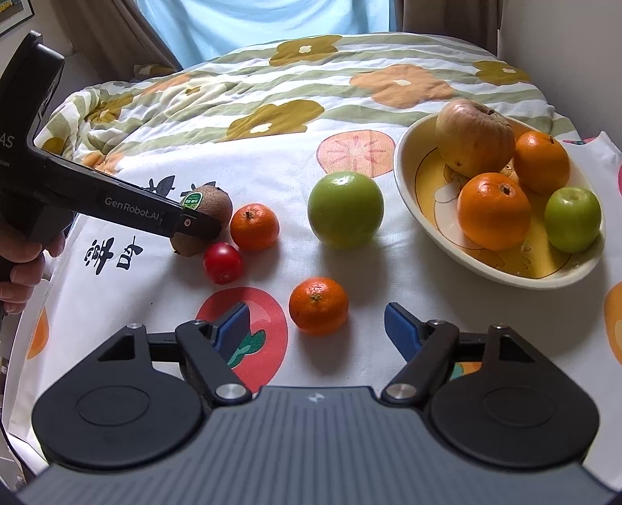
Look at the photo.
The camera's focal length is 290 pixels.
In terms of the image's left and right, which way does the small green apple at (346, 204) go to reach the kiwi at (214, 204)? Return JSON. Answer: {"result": "left"}
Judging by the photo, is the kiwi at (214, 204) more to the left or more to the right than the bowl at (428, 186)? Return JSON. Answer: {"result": "left"}
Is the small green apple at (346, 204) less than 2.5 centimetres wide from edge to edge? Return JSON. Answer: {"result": false}
